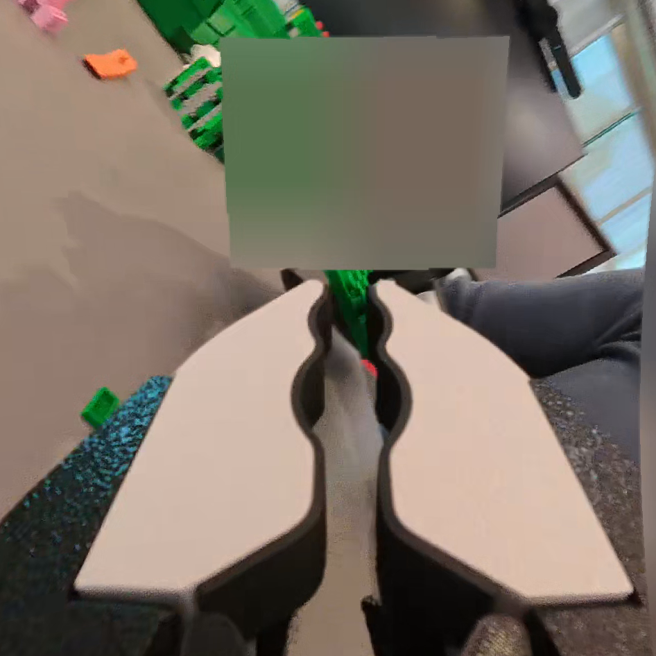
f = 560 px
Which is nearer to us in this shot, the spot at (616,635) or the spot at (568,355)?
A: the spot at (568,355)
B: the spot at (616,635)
B
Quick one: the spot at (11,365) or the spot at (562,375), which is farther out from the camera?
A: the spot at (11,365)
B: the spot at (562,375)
B
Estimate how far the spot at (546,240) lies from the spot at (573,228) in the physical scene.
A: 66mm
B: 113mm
A
